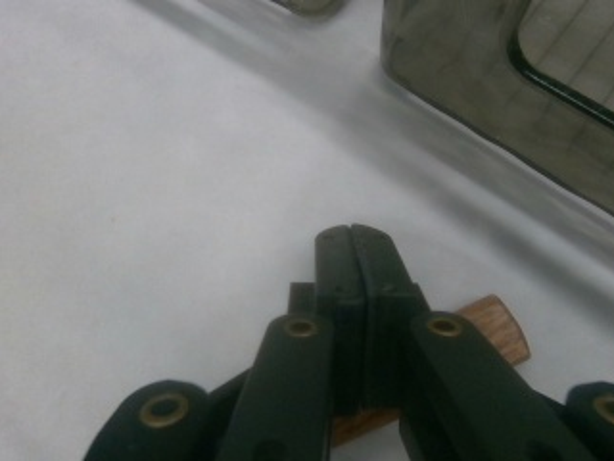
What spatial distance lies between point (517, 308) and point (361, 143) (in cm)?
6.2

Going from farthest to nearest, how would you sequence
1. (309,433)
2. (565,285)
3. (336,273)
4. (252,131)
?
(252,131)
(565,285)
(336,273)
(309,433)

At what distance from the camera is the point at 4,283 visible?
0.126 metres

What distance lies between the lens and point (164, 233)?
0.405 ft

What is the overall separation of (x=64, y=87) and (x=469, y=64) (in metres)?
0.128

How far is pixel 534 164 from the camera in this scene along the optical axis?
112 mm

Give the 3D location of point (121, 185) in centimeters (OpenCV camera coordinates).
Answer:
(-5.7, -1.4, 12.9)

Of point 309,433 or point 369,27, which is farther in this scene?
point 369,27

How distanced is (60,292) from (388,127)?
10.8 cm

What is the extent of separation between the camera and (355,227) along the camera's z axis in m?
0.114

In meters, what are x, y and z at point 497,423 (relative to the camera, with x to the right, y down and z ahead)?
(0.023, 0.023, 0.049)

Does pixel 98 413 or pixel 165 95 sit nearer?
pixel 98 413

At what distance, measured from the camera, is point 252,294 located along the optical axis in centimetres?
11.6

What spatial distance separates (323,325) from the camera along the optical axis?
68 millimetres

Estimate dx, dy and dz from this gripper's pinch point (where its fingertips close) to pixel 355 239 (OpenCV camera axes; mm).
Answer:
(0, -5, -21)

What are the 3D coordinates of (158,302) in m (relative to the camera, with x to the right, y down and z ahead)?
(-0.042, 0.020, 0.119)

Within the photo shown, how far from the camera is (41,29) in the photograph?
0.149 metres

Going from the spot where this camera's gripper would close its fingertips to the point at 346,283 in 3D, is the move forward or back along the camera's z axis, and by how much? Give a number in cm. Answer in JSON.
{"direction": "back", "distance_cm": 3.5}

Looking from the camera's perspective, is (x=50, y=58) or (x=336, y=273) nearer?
(x=336, y=273)

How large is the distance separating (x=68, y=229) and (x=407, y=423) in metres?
0.111

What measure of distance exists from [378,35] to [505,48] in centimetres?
5.4

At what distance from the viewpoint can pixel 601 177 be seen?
0.322 ft

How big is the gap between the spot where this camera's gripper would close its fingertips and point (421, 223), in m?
0.023

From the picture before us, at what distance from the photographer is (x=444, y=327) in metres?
0.070

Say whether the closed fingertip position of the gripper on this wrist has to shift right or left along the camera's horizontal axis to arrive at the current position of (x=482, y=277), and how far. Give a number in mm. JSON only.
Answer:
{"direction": "right", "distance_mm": 36}

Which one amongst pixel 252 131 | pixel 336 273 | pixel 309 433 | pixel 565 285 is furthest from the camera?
pixel 252 131
